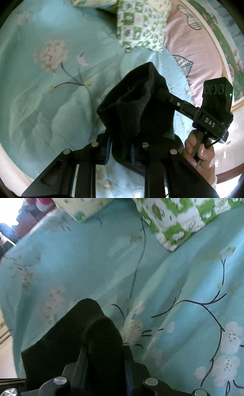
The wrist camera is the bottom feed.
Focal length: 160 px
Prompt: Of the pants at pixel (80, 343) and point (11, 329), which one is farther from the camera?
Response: Point (11, 329), I'd say.

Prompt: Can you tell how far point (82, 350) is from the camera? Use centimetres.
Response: That's 10 cm.

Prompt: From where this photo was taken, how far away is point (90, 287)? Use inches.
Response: Its depth is about 9 in.

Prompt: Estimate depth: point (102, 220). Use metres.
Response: Looks like 0.32 m.

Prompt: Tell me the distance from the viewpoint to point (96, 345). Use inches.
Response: Around 4 in.

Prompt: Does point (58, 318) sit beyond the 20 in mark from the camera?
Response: no

